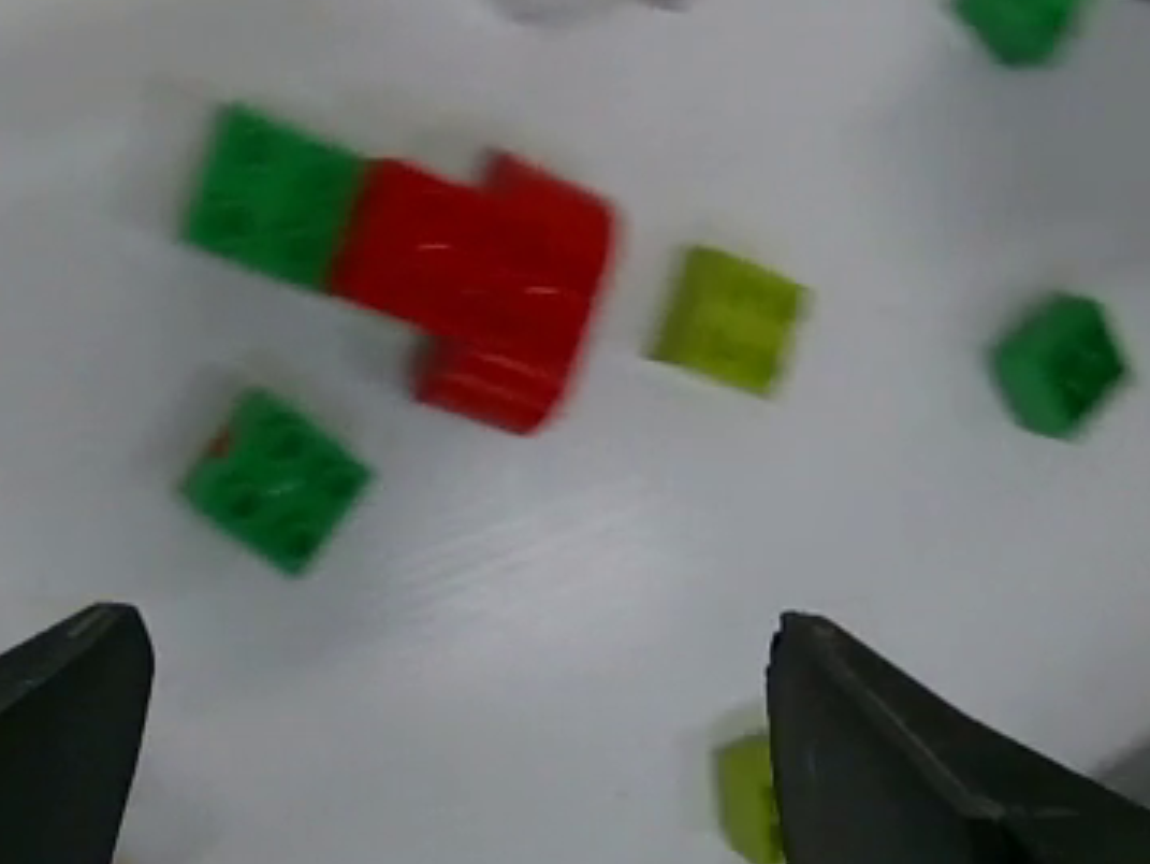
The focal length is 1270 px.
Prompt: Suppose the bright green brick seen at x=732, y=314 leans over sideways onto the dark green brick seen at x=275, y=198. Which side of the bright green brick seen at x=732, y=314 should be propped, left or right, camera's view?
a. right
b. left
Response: b.

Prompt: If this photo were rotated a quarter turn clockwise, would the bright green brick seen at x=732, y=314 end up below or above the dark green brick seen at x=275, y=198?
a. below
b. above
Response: a.

